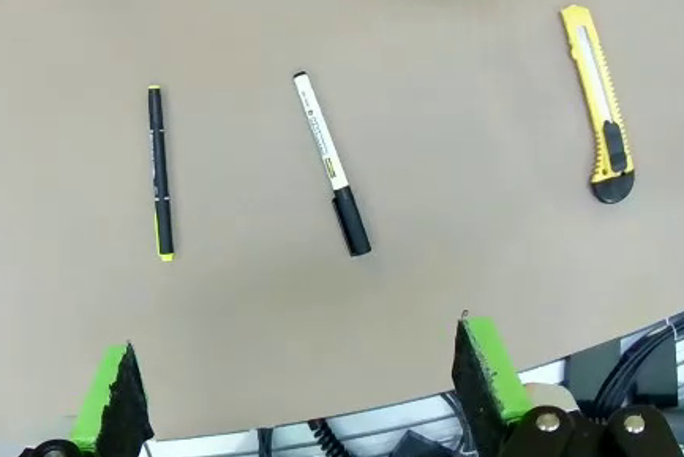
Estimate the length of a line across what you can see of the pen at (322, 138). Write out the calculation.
Actual size ≈ 13.7 cm
Edges: (300, 72), (361, 253)
Size in pixels = √((361 - 300)² + (253 - 72)²) = 191 px
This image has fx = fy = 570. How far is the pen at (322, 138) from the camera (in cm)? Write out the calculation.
Distance from the camera = focal length · actual size / size in pixels = 570 · 13.7 / 191 = 40.9 cm
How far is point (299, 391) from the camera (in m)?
0.421
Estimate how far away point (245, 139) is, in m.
0.422
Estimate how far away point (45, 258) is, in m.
0.461
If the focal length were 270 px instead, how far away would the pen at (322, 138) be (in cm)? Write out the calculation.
Distance from the camera = focal length · actual size / size in pixels = 270 · 13.7 / 191 = 19.4 cm
